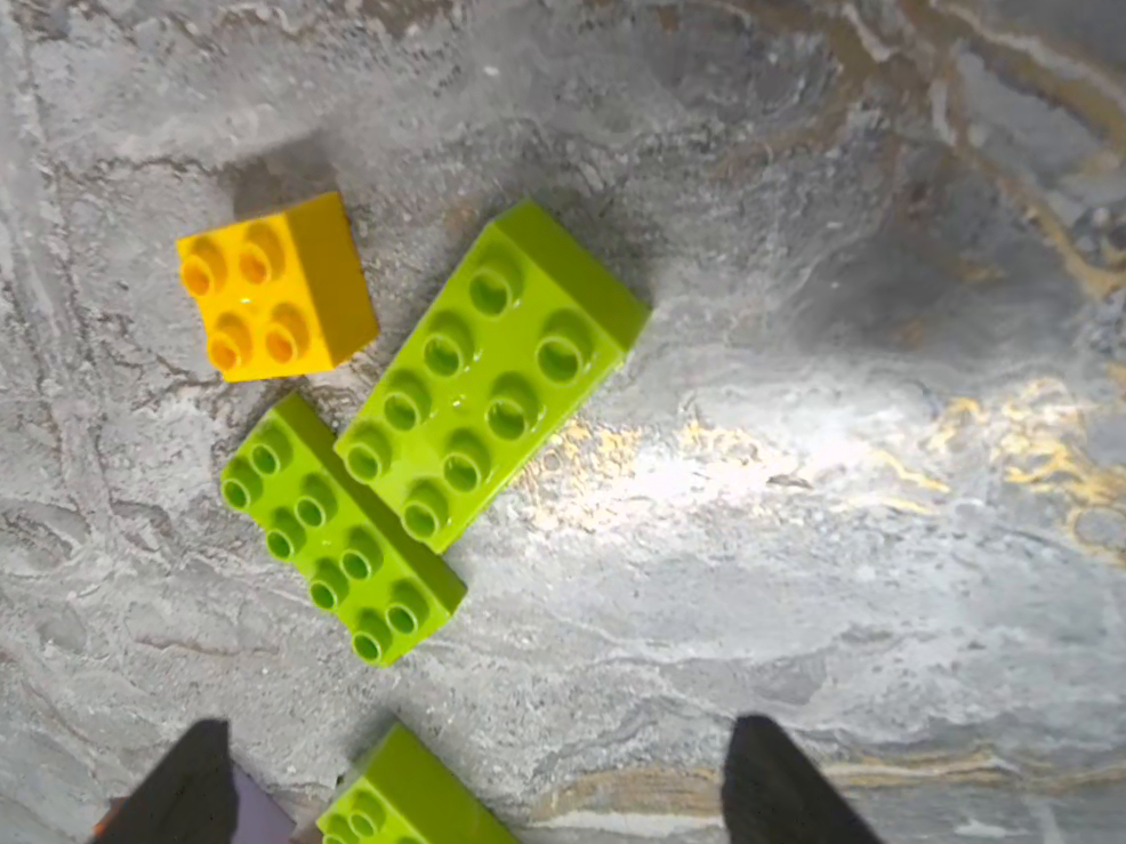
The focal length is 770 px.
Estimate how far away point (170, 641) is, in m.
0.25
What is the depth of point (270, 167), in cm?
17.5
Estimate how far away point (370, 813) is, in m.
0.20
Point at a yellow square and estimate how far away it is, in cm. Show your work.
Pixel: (276, 286)
Endpoints: (202, 320), (362, 271)
Size in the image = sqrt((362 - 202)**2 + (320 - 271)**2) = 167 px
Real size ~ 3.7 cm
Distance from the camera = focal length * real size / size in the image = 770 * 3.7 / 167 = 17.1 cm
